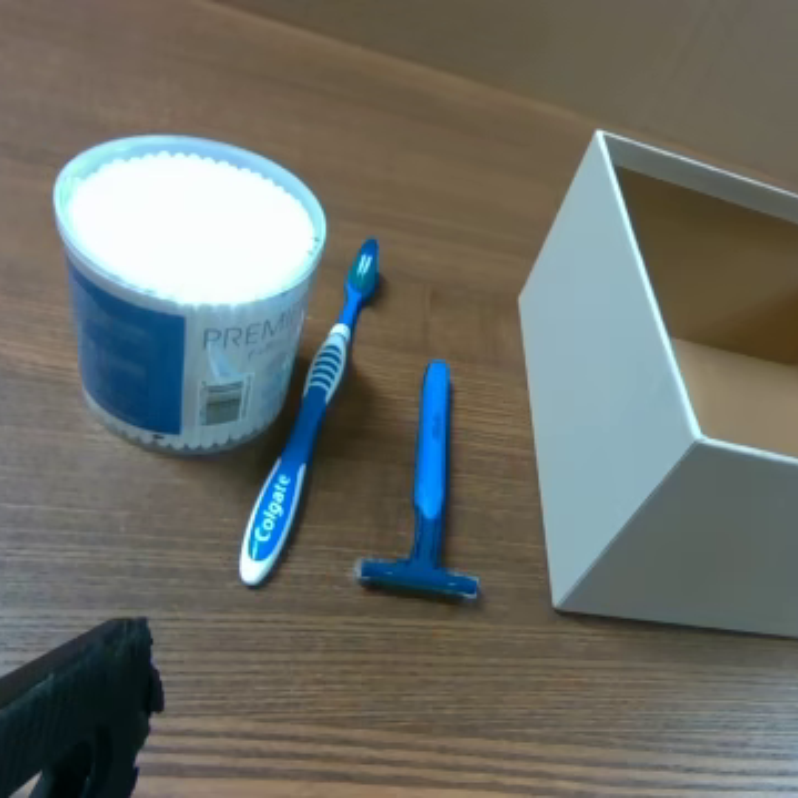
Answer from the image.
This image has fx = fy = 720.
[request] How much farther forward along the gripper's axis is the toothbrush located at (273, 510) than the fingertips (cm)? Leave out the unit.
[reply] 13.2
[request] In image terms, is the toothbrush located at (273, 510) left of the end effector?
[reply] Yep.
